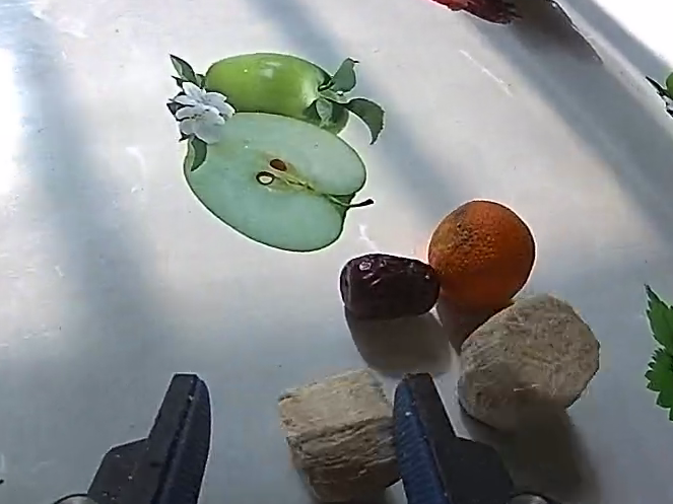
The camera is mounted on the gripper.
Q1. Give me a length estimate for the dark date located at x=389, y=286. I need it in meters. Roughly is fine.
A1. Estimated 0.03 m.

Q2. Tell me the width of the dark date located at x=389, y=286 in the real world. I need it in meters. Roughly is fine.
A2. That'd be about 0.02 m.

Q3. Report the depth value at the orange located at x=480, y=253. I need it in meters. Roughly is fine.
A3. 0.16 m.

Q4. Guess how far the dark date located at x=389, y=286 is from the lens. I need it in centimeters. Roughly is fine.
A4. 16 cm.

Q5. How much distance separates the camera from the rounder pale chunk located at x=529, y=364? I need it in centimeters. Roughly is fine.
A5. 14 cm.

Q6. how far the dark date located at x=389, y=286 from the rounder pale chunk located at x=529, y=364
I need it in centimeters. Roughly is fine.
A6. It's about 4 cm.

